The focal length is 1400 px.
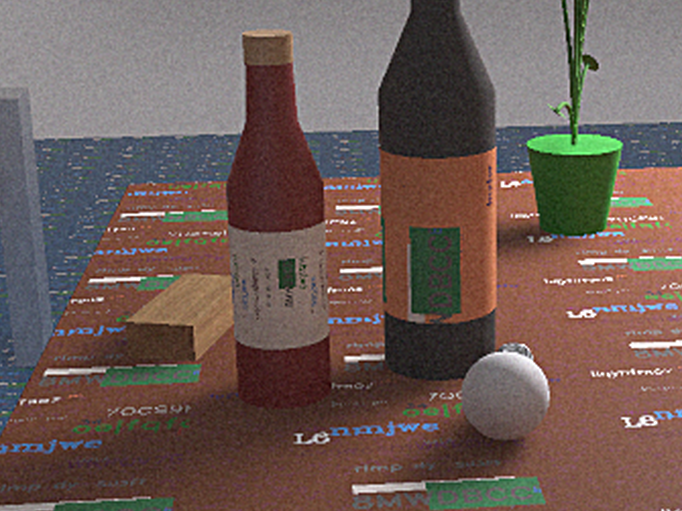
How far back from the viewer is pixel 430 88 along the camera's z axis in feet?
2.861

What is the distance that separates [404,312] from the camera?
921 mm

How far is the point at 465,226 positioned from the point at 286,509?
234 millimetres

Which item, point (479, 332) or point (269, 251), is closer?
point (269, 251)

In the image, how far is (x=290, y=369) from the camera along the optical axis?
2.901 feet

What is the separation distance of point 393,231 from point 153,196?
55.1 centimetres

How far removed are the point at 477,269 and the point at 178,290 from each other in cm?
24.7

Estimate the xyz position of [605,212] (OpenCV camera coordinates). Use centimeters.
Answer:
(23.6, -3.8, 124.0)

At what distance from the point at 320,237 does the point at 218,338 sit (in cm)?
17.5

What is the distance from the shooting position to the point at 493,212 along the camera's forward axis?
0.916m

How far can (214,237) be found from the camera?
1269 mm

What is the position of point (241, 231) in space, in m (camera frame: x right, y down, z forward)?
(-0.060, -0.015, 0.866)

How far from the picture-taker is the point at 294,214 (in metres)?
0.857

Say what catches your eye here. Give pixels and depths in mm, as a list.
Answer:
- bulb (505, 393): 803 mm
- bottle (436, 174): 884 mm
- block (182, 318): 984 mm

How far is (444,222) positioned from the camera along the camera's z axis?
2.930 ft

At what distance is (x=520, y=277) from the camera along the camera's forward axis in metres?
1.127
